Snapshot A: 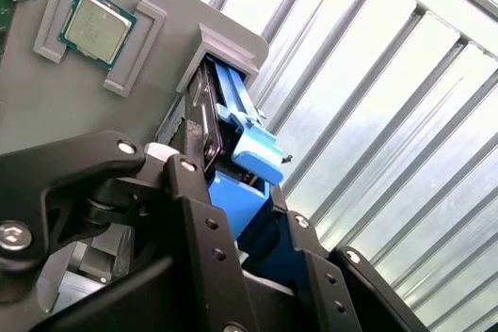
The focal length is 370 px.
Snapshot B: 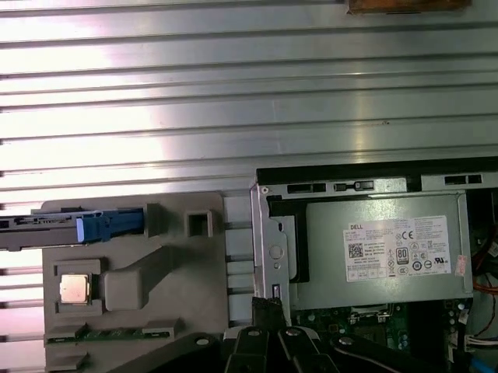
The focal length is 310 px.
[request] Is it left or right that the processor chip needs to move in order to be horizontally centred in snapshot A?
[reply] Right.
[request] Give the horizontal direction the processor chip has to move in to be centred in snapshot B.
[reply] Right.
